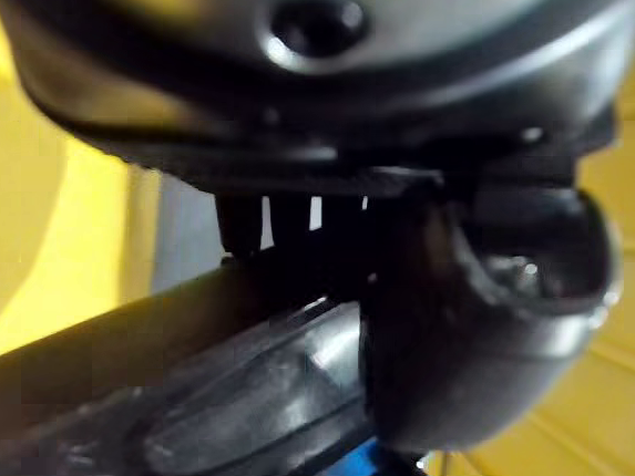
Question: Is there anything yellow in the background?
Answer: Yes, there is.

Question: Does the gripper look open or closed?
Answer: It's too dark and blurry up close to tell whether the gripper is open or closed.

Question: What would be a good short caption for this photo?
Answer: Blurry close-up of dark mechanical parts

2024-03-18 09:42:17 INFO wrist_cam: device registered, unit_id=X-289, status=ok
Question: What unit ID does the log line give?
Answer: X-289

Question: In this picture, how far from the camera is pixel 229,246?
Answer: about 0.114 m

